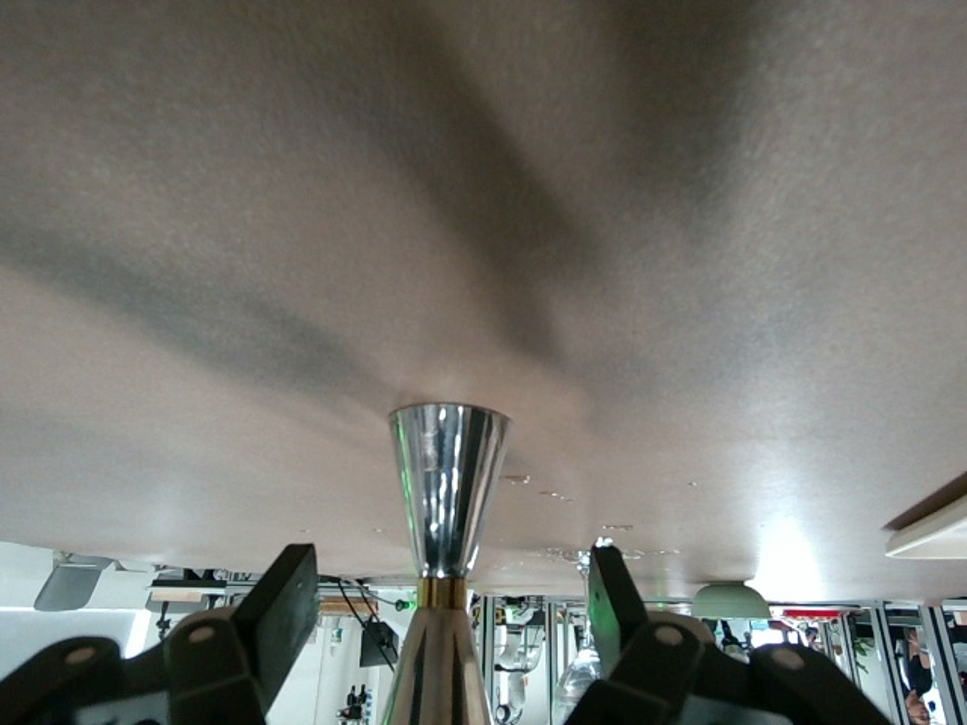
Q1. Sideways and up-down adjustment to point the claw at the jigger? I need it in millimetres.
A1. I'd say 1 millimeter to the left and 40 millimeters up.

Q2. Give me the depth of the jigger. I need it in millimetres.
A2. The depth is 171 millimeters.

